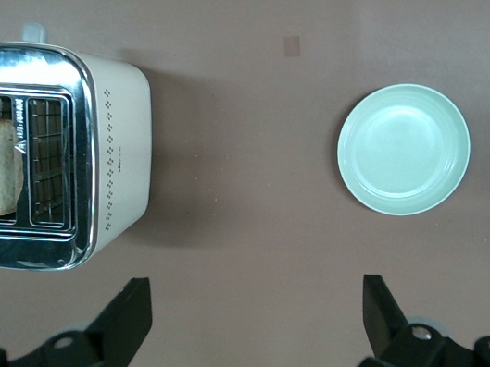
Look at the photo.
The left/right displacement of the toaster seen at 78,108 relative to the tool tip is 20.1 cm to the left.
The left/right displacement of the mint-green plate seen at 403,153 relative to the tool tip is 19.7 cm to the right.
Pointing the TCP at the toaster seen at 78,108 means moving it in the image up.
